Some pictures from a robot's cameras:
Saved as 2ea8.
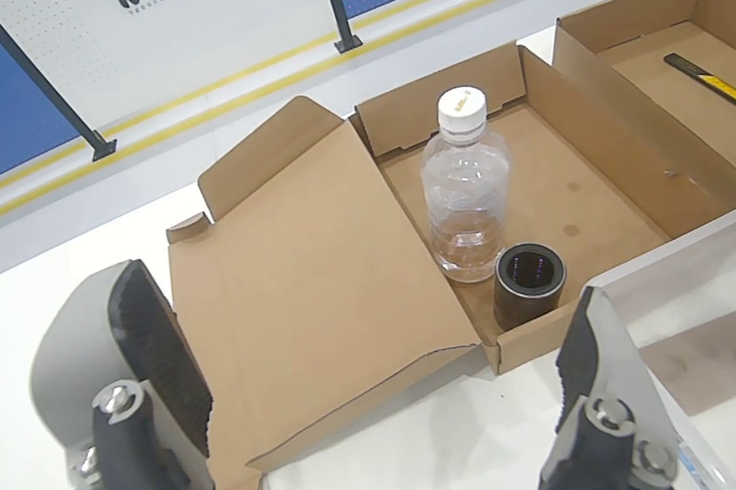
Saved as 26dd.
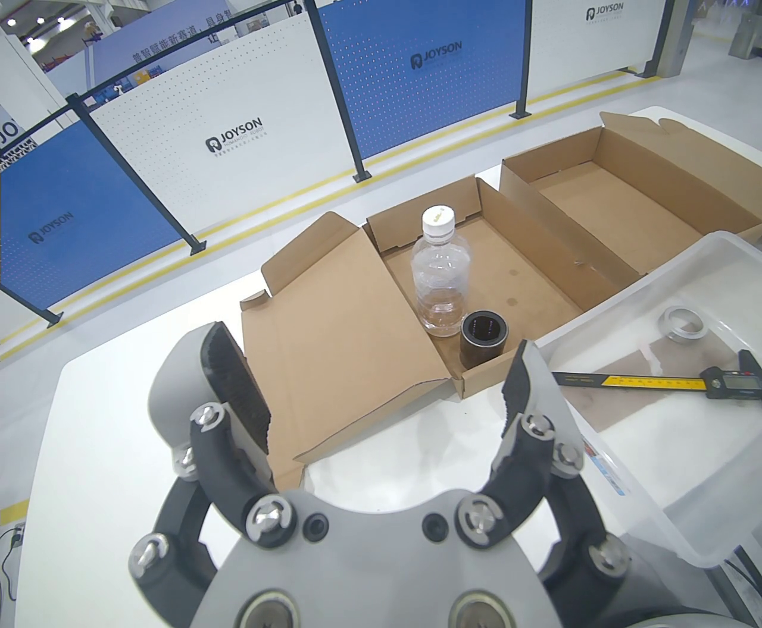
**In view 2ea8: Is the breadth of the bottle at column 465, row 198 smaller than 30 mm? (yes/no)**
no

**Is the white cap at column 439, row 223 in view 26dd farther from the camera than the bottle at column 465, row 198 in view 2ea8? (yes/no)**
no

